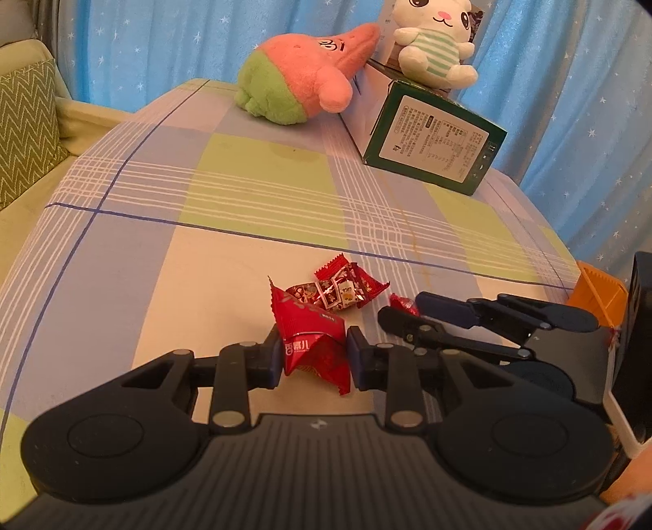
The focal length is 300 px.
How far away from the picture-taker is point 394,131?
1.214 ft

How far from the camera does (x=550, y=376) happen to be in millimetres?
111

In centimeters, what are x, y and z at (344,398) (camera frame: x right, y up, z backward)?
(1.6, -8.6, -17.3)

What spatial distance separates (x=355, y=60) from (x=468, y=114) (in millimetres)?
195

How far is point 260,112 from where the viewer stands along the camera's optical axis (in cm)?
40.2

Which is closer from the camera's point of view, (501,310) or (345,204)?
(501,310)

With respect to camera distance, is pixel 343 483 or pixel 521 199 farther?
pixel 521 199

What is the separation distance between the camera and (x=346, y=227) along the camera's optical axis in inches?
11.39

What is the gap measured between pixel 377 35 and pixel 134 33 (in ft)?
2.63

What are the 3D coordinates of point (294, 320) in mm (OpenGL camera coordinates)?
(-11, -29, -141)

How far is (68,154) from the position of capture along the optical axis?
29.00 inches

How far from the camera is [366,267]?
26.0 cm

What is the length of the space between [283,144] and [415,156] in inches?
7.20

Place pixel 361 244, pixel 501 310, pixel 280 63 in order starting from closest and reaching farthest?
pixel 501 310 < pixel 361 244 < pixel 280 63

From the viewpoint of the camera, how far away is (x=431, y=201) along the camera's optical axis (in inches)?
15.25

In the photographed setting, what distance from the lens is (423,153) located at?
1.297ft

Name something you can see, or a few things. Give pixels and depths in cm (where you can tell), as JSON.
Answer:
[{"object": "big red snack packet", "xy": [311, 338], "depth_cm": 13.5}, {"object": "orange basket", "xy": [598, 292]}, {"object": "plaid tablecloth", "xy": [228, 196], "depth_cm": 27.0}]

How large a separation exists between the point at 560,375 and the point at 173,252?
0.26 meters
